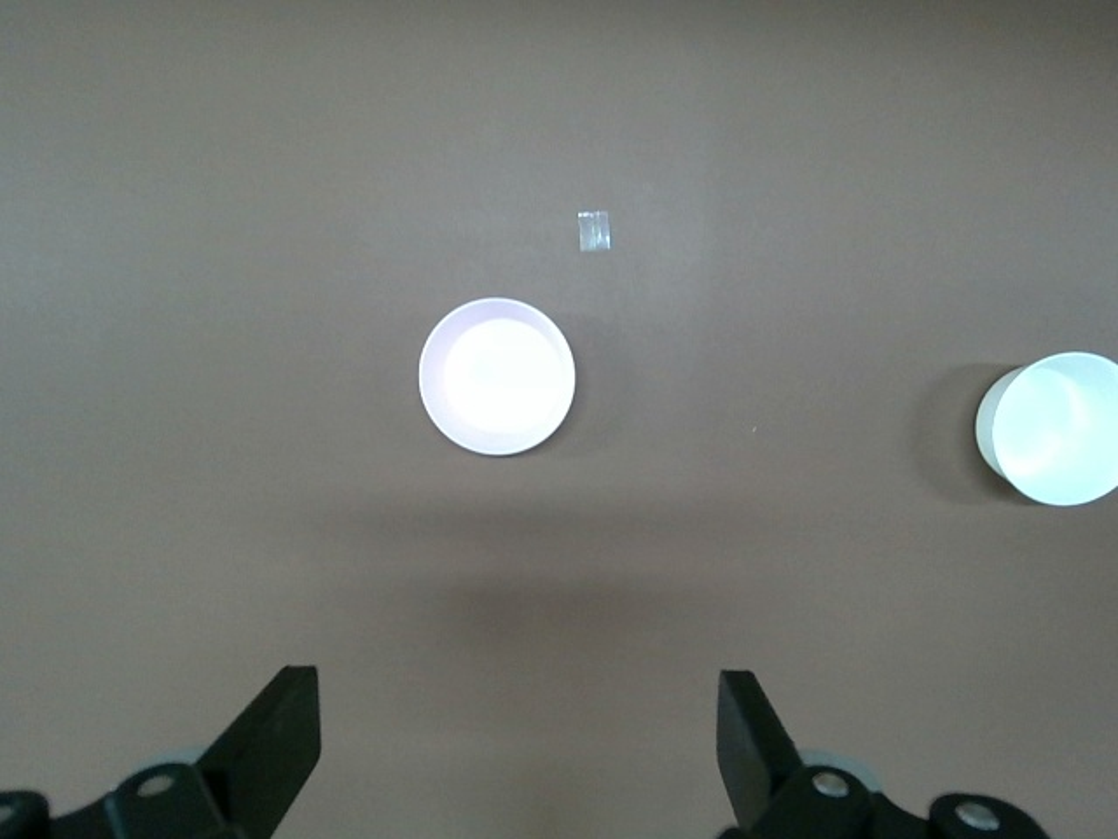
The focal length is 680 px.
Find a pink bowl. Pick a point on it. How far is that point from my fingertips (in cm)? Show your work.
Where the fingertips would meet: pixel (522, 683), depth ≈ 16.4 cm
Pink bowl: pixel (498, 374), depth ≈ 55.1 cm
Forward = object depth − fingertip depth = 55.1 − 16.4 = 38.7 cm
Right of the fingertips ≈ -4.3 cm
Down from the fingertips ≈ -10.5 cm
Total distance = √(forward² + right² + down²) = √(38.7² + (-4.3)² + (-10.5)²) = 40.3 cm
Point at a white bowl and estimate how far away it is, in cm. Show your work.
Location: (1054, 429)
Edge pixels: (1046, 357), (1046, 504)
Apparent size = 504 − 357 = 147 px
Physical size ≈ 11.8 cm
Depth = focal length × physical size / apparent size = 680 × 11.8 / 147 = 54.6 cm
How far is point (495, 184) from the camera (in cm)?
53.5
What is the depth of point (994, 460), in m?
0.539
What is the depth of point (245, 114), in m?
0.529
